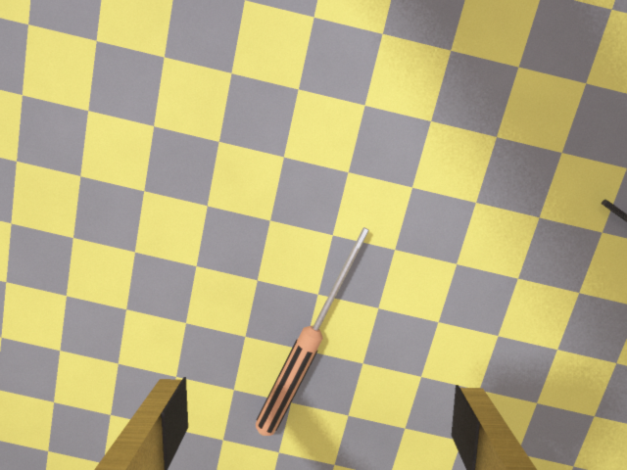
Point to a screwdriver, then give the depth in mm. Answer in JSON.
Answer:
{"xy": [300, 358], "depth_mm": 210}

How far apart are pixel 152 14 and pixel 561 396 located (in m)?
0.272

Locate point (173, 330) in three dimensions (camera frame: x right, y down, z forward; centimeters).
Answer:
(-7.2, 4.9, 22.1)

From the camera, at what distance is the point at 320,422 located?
0.229m

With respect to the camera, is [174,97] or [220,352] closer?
[174,97]

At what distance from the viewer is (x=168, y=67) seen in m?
0.195

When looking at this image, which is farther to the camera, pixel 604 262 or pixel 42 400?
pixel 42 400

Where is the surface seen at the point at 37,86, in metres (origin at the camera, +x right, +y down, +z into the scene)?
(-0.127, -0.068, 0.198)

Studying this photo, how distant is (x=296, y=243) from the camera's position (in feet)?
0.688

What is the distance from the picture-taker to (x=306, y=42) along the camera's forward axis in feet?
0.627

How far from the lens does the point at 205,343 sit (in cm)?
22.2

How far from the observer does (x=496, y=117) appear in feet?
0.640

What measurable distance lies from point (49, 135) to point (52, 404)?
14.3 cm

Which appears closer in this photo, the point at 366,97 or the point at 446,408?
the point at 366,97

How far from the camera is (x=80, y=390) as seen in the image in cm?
23.0

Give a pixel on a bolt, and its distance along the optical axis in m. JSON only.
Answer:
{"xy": [614, 210], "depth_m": 0.197}

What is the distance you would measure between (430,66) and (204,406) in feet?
0.669

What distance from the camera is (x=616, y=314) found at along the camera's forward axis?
0.213m

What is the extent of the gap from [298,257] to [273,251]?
0.49 inches
